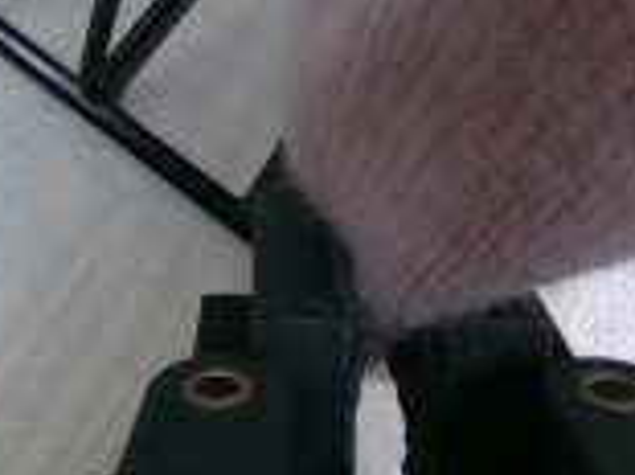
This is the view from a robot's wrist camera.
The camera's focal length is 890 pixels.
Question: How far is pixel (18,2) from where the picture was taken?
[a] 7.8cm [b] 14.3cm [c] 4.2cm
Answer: [b] 14.3cm

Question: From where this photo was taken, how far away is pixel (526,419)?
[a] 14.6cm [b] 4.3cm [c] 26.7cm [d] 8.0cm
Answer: [d] 8.0cm

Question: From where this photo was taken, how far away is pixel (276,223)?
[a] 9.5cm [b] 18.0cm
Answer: [a] 9.5cm

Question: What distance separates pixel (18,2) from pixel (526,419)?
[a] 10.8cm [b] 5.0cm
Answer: [a] 10.8cm

